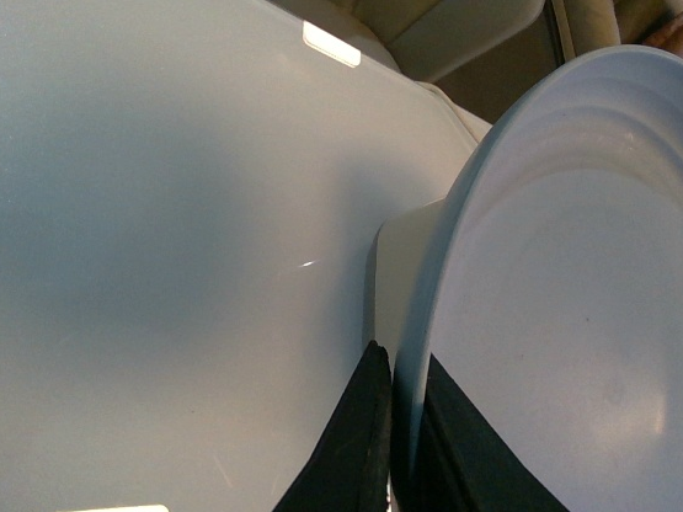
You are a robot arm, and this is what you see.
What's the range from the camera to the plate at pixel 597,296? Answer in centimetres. ~14.9cm.
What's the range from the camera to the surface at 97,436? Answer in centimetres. ~32.9cm.
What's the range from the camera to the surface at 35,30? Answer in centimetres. ~37.5cm.
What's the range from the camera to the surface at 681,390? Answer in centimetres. ~17.0cm.
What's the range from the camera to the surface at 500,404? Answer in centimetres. ~12.4cm.
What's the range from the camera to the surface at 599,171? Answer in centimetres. ~15.2cm.
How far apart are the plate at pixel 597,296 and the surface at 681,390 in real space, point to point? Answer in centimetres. ~5.8cm.
